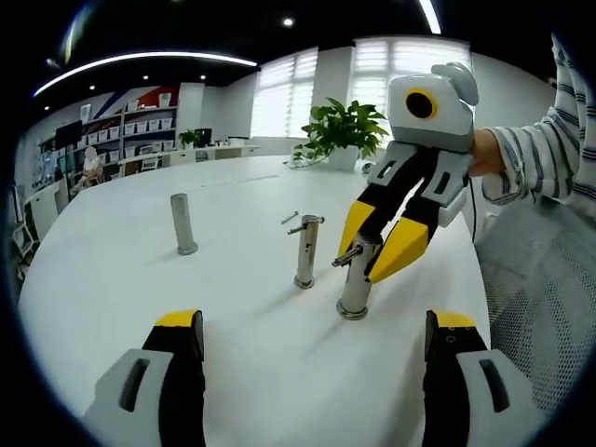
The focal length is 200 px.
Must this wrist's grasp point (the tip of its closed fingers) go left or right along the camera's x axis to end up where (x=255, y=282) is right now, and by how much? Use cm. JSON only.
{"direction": "left", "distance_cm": 5.2}

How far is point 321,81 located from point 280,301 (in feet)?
10.826

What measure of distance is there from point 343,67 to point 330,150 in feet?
8.077

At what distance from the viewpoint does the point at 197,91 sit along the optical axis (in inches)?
145.90

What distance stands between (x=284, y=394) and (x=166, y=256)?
0.185 metres

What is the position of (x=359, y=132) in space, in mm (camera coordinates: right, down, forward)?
(228, -437, 813)

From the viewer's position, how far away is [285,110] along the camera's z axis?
123.33 inches

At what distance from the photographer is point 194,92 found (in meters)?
3.639

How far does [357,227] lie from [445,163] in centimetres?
9.3

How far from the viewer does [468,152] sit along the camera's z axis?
0.118 meters

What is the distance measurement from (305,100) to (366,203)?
11.241 feet

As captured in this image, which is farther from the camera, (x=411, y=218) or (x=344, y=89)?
(x=344, y=89)

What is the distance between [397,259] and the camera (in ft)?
0.367

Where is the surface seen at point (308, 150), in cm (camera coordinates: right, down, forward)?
(-0.7, -34.2, 82.6)

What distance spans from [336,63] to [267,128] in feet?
6.159

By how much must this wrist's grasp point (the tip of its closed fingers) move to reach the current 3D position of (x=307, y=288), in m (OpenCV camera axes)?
(-0.006, -0.005, 0.053)

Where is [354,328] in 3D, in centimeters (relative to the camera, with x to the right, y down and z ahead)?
(3.3, 7.5, 13.1)

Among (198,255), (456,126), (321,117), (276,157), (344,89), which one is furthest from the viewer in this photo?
(344,89)

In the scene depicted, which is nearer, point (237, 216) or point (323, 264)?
point (323, 264)

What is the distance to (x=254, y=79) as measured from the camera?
3.402 m

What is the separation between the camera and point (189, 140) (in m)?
2.613

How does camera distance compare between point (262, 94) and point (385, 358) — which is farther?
point (262, 94)

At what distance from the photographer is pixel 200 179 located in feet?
1.717

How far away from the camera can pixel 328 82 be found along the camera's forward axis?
7.906 ft

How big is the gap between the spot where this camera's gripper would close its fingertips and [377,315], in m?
0.060

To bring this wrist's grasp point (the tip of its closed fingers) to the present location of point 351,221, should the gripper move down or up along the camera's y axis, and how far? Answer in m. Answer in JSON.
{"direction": "up", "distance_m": 0.063}

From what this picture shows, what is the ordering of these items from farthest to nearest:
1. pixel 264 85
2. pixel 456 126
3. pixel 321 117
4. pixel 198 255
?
pixel 264 85 > pixel 321 117 > pixel 198 255 > pixel 456 126
